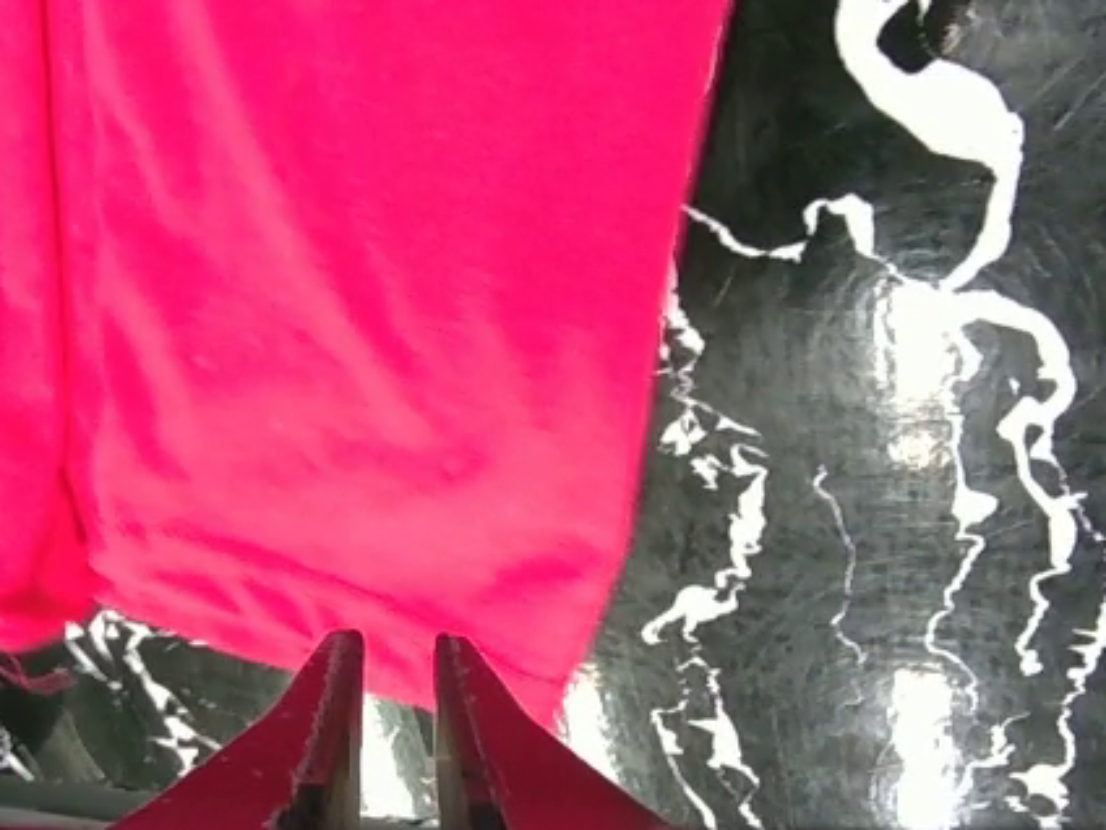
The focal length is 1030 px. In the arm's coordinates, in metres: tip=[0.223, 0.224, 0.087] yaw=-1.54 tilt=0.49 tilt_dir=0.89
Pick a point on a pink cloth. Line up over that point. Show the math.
Pink cloth: at (220, 230)
Where the gripper would land: (533, 445)
Offset right in the image ≈ -0.067 m
Offset up in the image ≈ 0.038 m
Image right, in the arm's axes = (cos(yaw), sin(yaw)) = (cos(-1.54), sin(-1.54)) = (0.031, -1.000)
Image up, in the arm's axes = (-sin(yaw), cos(yaw)) = (1.000, 0.031)
Move = offset right · image right + offset up · image up = -0.067 · (0.031, -1.000) + 0.038 · (1.000, 0.031) = (0.036, 0.068) m
New position = tip + move = (0.223, 0.224) + (0.036, 0.068) = (0.259, 0.292) m
Length of the move = √(0.036² + 0.068²) = 0.077 m
Lined up to begin with (within 0.02 m)? 0.077 ≥ 0.02, so no
